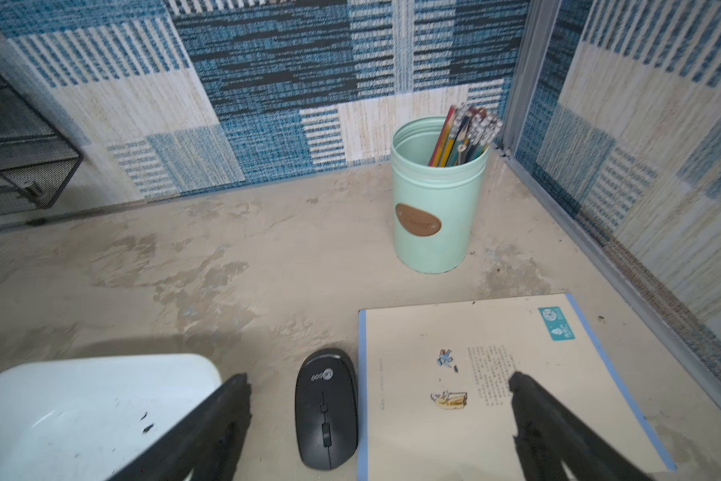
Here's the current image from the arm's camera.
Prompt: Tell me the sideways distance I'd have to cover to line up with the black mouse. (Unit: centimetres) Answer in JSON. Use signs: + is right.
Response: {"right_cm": -5.2}

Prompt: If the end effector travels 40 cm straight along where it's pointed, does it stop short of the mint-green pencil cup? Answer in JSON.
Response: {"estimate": false}

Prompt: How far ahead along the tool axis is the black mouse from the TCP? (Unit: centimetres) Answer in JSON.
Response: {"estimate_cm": 10.8}

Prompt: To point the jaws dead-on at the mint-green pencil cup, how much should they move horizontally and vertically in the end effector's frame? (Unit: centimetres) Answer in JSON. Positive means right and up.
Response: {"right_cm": 5.4, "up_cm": 0.2}

